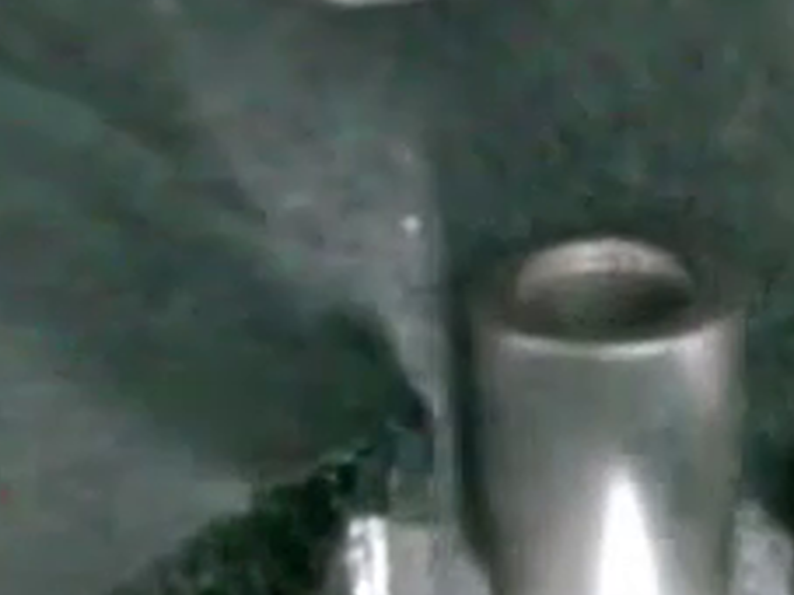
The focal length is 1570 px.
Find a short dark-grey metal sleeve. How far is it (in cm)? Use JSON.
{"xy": [610, 344], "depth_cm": 9.7}
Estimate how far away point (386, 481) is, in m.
0.113
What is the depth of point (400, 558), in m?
0.114
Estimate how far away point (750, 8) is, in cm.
10.0
